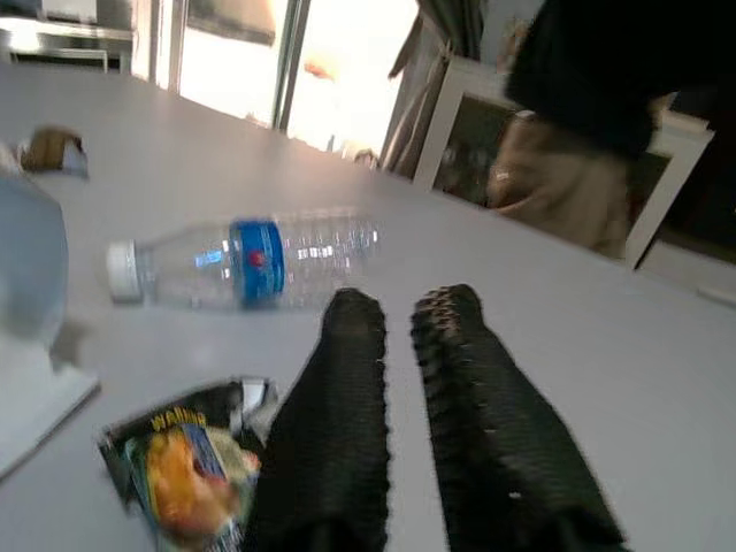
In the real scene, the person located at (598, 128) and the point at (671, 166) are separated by 42.5 cm, point to point.
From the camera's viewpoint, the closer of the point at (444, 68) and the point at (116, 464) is the point at (116, 464).
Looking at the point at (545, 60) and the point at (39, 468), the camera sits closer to the point at (39, 468).
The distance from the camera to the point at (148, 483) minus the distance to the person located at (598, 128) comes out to -69.9 cm.
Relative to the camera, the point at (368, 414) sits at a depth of 6.3 cm.
